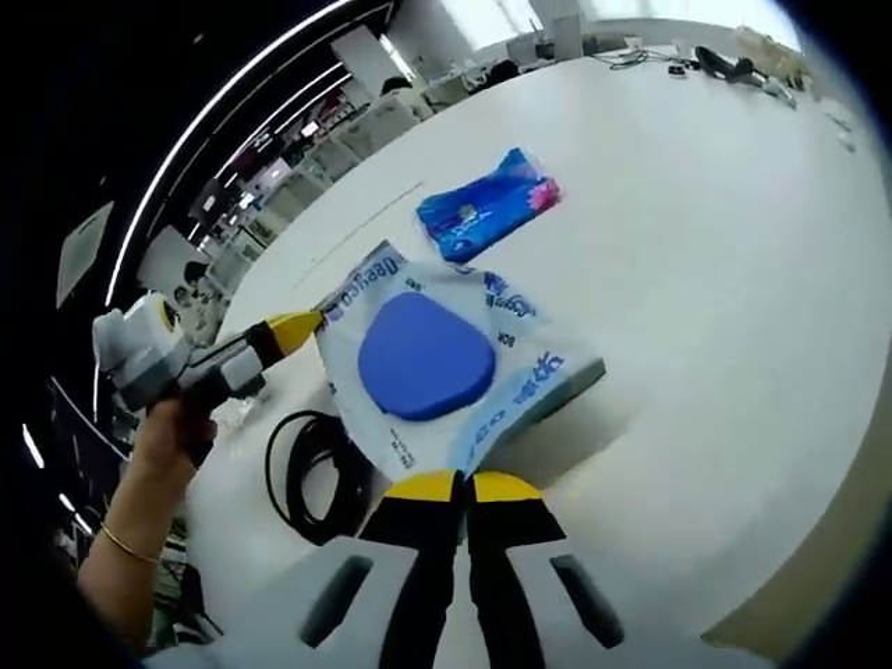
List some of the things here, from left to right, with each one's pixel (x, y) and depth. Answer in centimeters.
1. black coiled cable: [324, 435]; 21.1 cm
2. blue tissue pack: [464, 222]; 27.1 cm

